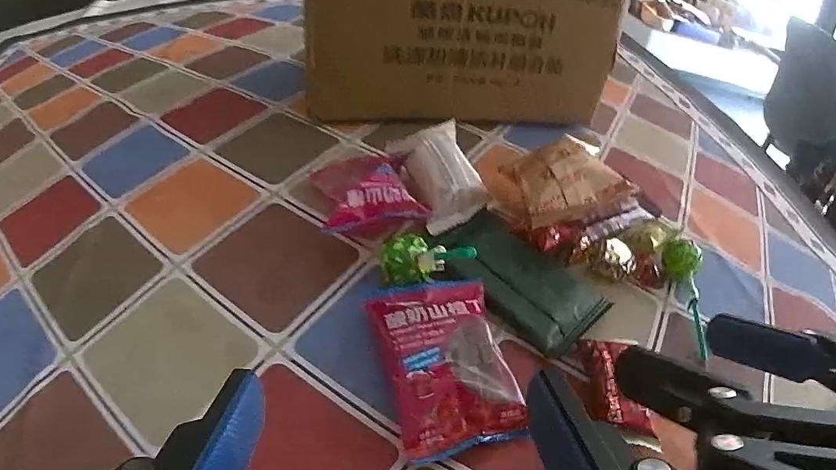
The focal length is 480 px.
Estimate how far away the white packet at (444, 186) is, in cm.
27.3
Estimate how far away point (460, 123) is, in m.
0.349
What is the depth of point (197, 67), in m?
0.408
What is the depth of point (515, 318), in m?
0.215
